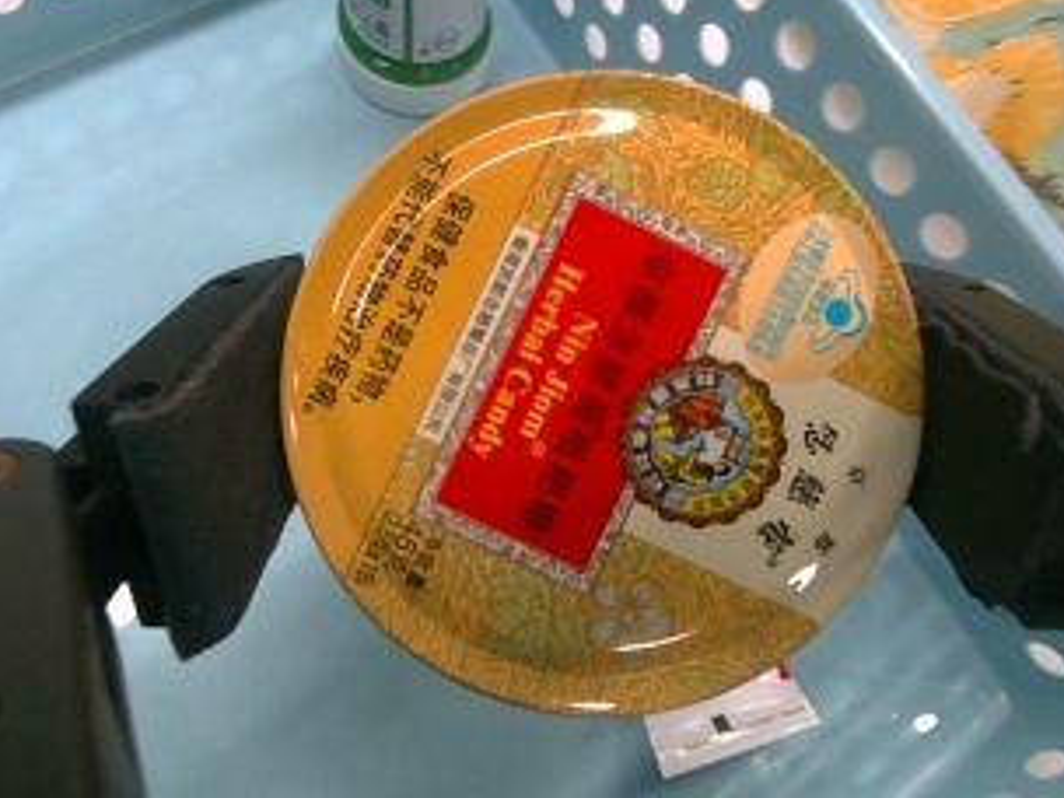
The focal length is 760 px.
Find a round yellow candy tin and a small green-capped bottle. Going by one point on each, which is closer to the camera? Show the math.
Round yellow candy tin: pixel (603, 386), depth ≈ 7.6 cm
Small green-capped bottle: pixel (411, 26), depth ≈ 17.7 cm
Depths: 7.6 < 17.7
Closer: round yellow candy tin
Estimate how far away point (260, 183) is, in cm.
19.5
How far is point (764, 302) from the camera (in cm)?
7.7
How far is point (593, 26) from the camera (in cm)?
19.2
